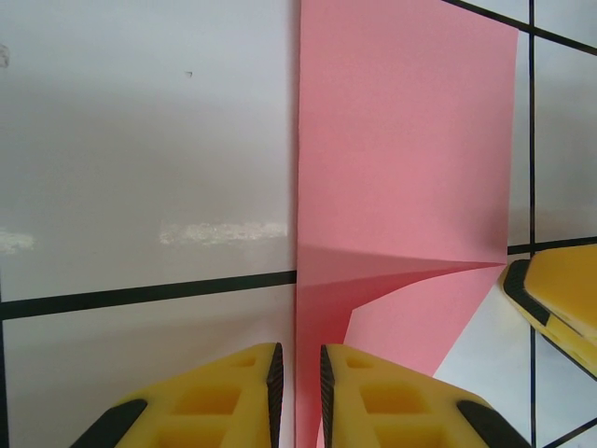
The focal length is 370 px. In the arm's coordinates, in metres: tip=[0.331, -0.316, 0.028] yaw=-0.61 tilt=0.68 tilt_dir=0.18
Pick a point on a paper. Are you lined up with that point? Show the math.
Paper: at (407, 79)
Going straight down, the gripper lands at: (270, 340)
Gap right in the image ~ 0.053 m
Gap up in the image ~ 0.087 m
Image right, in the arm's axes = (cos(yaw), sin(yaw)) = (cos(-0.61), sin(-0.61)) = (0.820, -0.573)
Image up, in the arm's axes = (-sin(yaw), cos(yaw)) = (0.573, 0.820)
Move = gap right * image right + gap up * image up = 0.053 * (0.820, -0.573) + 0.087 * (0.573, 0.820) = (0.093, 0.041) m
Target = tip + move = (0.331, -0.316) + (0.093, 0.041) = (0.424, -0.275) m
Length of the move = sqrt(0.093**2 + 0.041**2) = 0.102 m
Lined up (within 0.02 m)? 0.102 >= 0.02, so no
